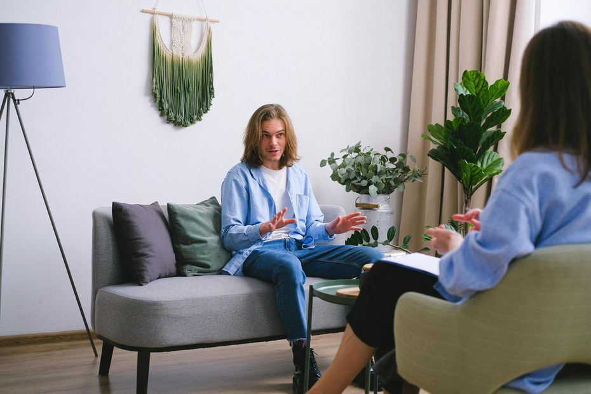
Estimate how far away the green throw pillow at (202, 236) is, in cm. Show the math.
Opposite edges: (192, 204), (206, 275)
Physical size ≈ 31.1 cm
Size in pixels = √((206 − 192)² + (275 − 204)²) = 72 px
Focal length ≈ 620 px
Distance from the camera = focal length × physical size ÷ size in pixels = 620 × 31.1 ÷ 72 = 267.8 cm
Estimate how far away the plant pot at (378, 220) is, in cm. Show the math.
Opposite edges: (383, 194), (383, 251)
Physical size ≈ 34.5 cm
Size in pixels = 251 − 194 = 57 px
Distance from the camera = focal length × physical size ÷ size in pixels = 620 × 34.5 ÷ 57 = 375.3 cm
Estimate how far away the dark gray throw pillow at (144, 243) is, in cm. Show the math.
Opposite edges: (126, 203), (144, 285)
Physical size ≈ 33.8 cm
Size in pixels = √((144 − 126)² + (285 − 203)²) = 84 px
Distance from the camera = focal length × physical size ÷ size in pixels = 620 × 33.8 ÷ 84 = 249.5 cm
